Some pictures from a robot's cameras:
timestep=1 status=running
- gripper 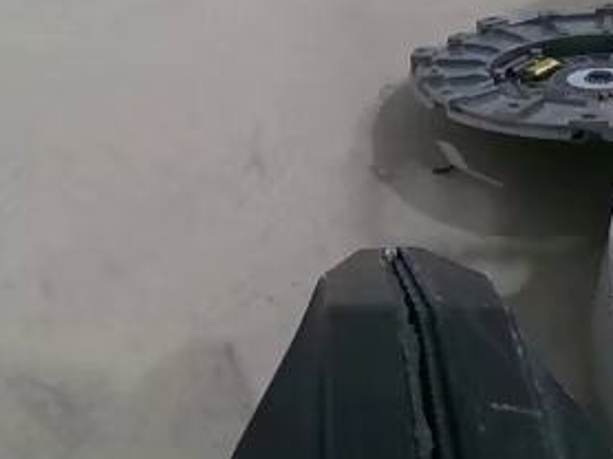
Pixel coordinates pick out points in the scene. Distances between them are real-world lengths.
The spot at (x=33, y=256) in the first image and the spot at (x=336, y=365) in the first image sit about 0.117 meters from each other.
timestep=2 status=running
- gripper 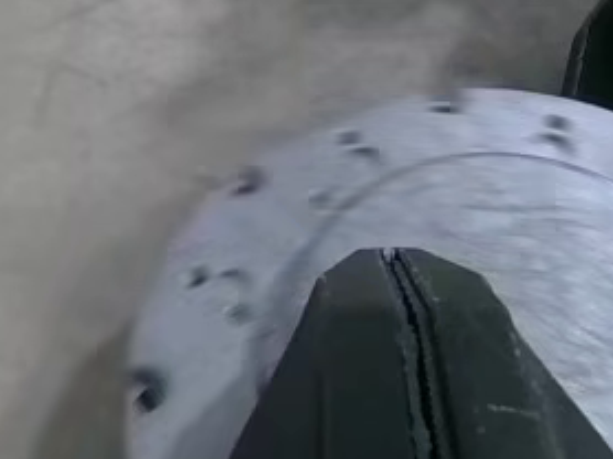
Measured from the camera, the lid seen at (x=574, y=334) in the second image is 0.103 meters away.
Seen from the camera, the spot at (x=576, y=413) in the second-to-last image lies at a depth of 0.068 meters.
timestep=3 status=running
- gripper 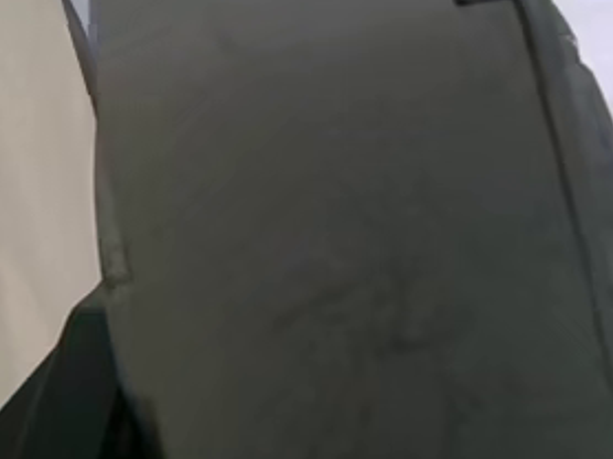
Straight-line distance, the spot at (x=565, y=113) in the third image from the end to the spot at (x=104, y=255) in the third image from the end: 0.096 meters.
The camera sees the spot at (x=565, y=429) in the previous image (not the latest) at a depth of 0.068 meters.
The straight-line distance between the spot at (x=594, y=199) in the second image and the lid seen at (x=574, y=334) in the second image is 0.020 meters.
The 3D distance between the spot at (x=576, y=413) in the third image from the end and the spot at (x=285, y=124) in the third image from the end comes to 0.139 meters.
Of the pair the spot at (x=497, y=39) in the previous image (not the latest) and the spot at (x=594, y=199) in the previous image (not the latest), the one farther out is the spot at (x=497, y=39) in the previous image (not the latest).
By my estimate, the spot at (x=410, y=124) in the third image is 0.065 meters from the camera.
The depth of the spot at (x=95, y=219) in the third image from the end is 0.180 meters.
